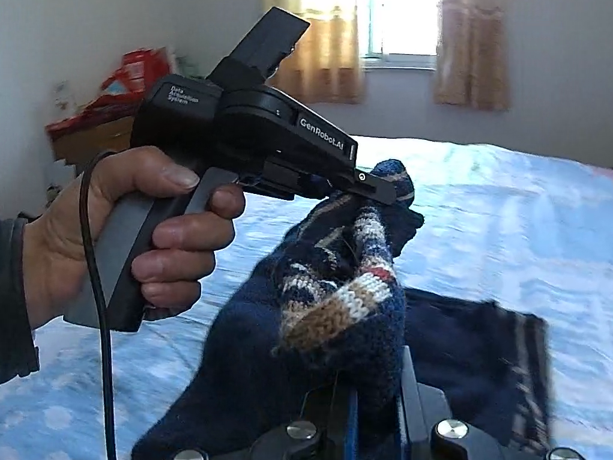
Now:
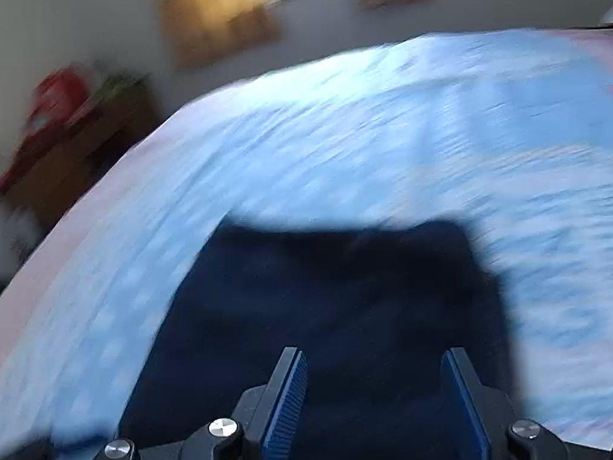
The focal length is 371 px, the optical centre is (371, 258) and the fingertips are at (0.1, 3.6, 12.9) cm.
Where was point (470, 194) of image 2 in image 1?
[524, 277]
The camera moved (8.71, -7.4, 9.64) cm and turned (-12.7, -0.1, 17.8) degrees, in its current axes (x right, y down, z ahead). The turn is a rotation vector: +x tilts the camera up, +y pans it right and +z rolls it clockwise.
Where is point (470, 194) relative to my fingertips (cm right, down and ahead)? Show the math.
In image 1: (524, 277)
Lens distortion: small
Corrected for the turn = (524, 277) rotated by (12.7, 0.1, -17.8) degrees = (514, 146)
Parallax in y = 146 - 194 = -48 px
Pixels from centre = 146 - 258 = -112 px
Depth = (focal length * move down - pixels from centre * move ahead) / parallax = (371 * (-7.4) - (-112) * 9.64) / (-48) = (-2745.4 - (-1079.68)) / (-48) = -1665.72 / (-48) = 34.7 cm
Right of the camera ≈ 9.6 cm
Down from the camera ≈ -6.2 cm
From the fingertips = (right, down, depth) - fingertips = (9.6, -6.2, 34.7) - (0.1, 3.6, 12.9) = (9.5, -9.8, 21.8) cm
Would closing now pinch that exact spot? no
